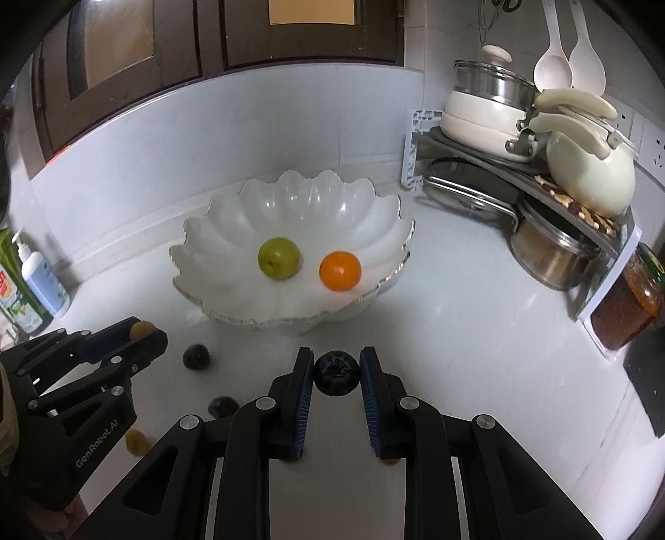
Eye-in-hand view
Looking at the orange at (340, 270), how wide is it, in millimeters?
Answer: 46 millimeters
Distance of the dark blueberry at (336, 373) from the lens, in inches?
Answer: 4.2 inches
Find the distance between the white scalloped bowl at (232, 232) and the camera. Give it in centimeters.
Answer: 34.4 centimeters
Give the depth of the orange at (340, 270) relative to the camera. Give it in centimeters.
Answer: 26.4 centimeters
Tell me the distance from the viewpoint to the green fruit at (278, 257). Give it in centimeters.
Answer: 27.0 centimeters
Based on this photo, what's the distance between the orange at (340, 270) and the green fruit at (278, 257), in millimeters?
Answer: 68 millimeters
